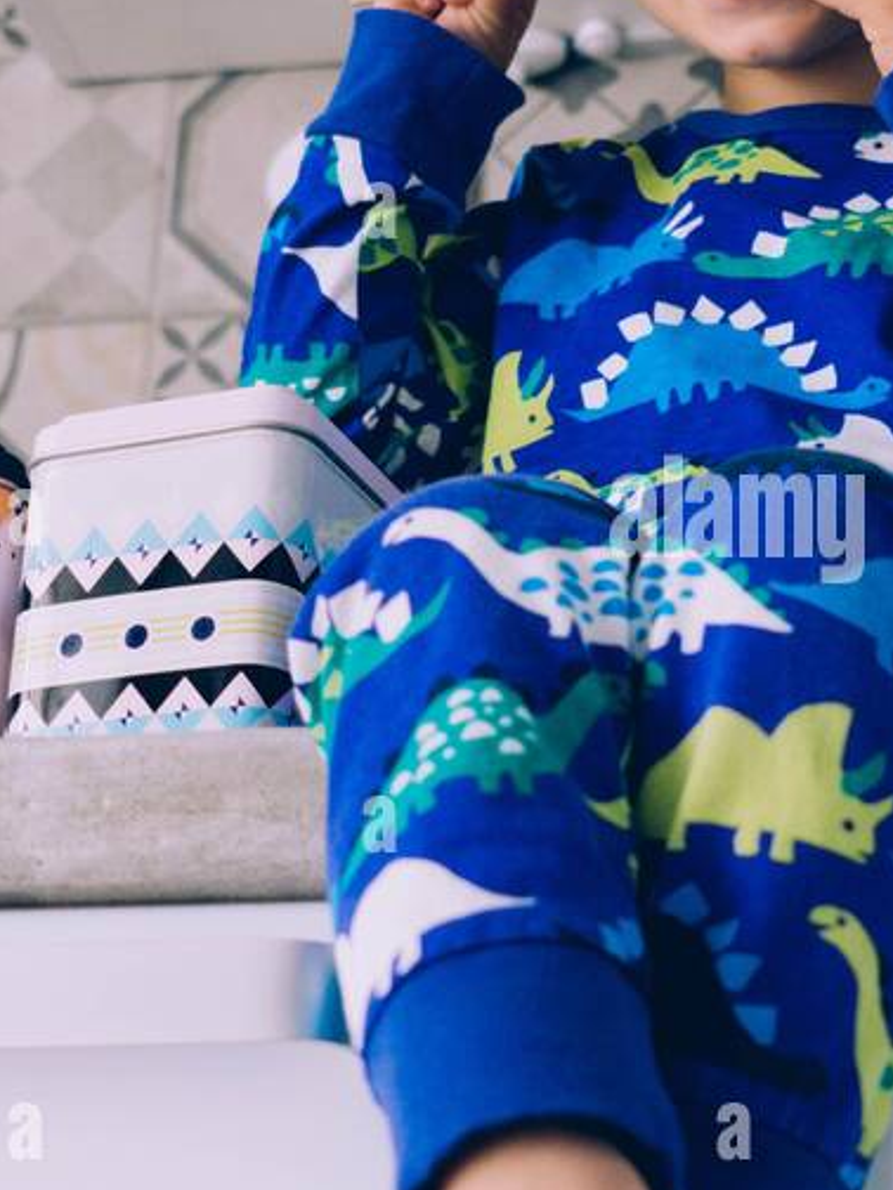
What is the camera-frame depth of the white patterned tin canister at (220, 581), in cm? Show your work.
Edge pixels: (28, 497), (394, 497)
Real size across the view: about 12.8 cm
Size in the image = 394 - 28 = 366 px
Focal length: about 2650 px
Depth = focal length * real size / size in the image = 2650 * 12.8 / 366 = 92.7 cm
